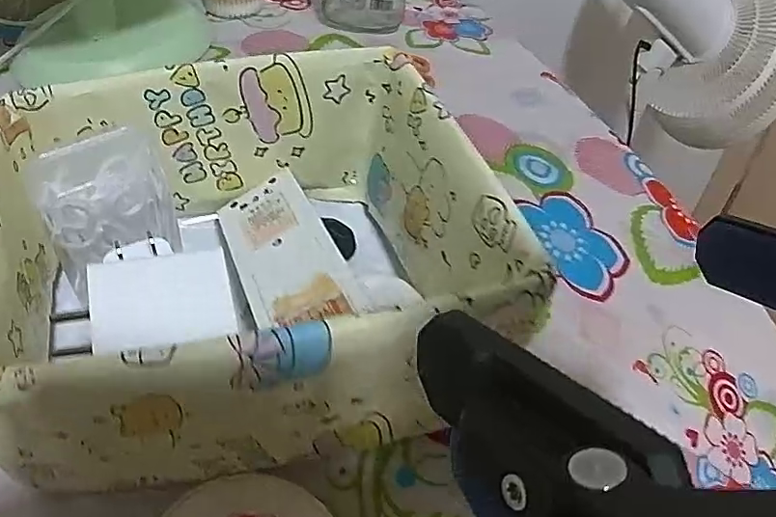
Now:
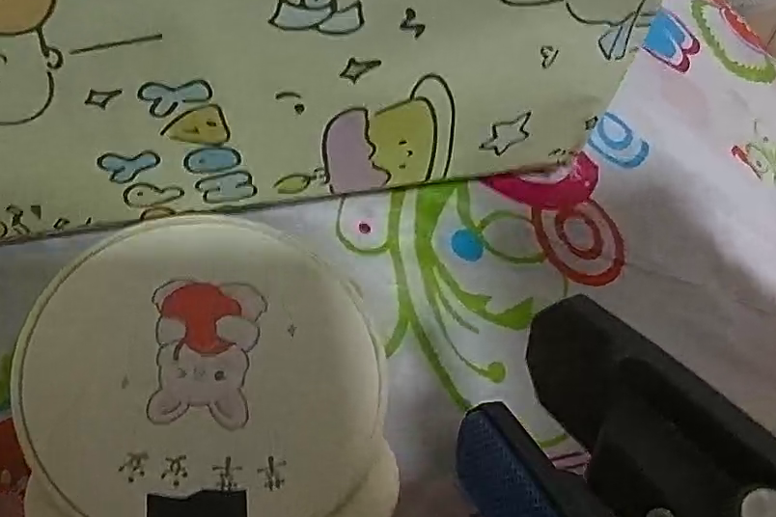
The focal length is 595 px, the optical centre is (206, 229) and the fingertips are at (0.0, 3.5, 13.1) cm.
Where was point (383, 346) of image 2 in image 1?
out of view
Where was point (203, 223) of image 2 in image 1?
[245, 480]
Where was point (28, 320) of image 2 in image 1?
out of view
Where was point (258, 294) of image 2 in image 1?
out of view
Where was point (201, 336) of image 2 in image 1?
out of view
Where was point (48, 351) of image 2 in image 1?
out of view
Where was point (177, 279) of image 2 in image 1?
[234, 513]
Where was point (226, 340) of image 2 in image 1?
out of view
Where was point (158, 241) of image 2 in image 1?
[221, 491]
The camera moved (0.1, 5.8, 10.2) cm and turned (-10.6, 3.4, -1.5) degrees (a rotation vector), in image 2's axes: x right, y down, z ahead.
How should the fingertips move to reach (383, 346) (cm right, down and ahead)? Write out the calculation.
Same point in image 1: out of view, so can't triangulate
Estimated depth ~ 12.2 cm
Right of the camera ~ 3.8 cm
Down from the camera ~ 2.5 cm
From the fingertips = (right, down, depth) - fingertips = (3.8, 2.5, 12.2) - (0.0, 3.5, 13.1) = (3.8, -1.0, -0.9) cm
Between the fingers? maybe
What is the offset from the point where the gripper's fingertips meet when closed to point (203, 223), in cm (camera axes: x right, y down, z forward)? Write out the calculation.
Same point in image 1: (245, 480)
Lens distortion: too large to triangulate
Estimated depth ~ 13.2 cm
Right of the camera = (x - centre x) * depth / focal length = (203 - 206) * 13.2 / 595 = -0.1 cm
Down from the camera = (y - centre y) * depth / focal length = (223 - 229) * 13.2 / 595 = -0.1 cm
From the fingertips = (right, down, depth) - fingertips = (-0.1, -0.1, 13.2) - (0.0, 3.5, 13.1) = (-0.1, -3.6, 0.1) cm
Between the fingers? no
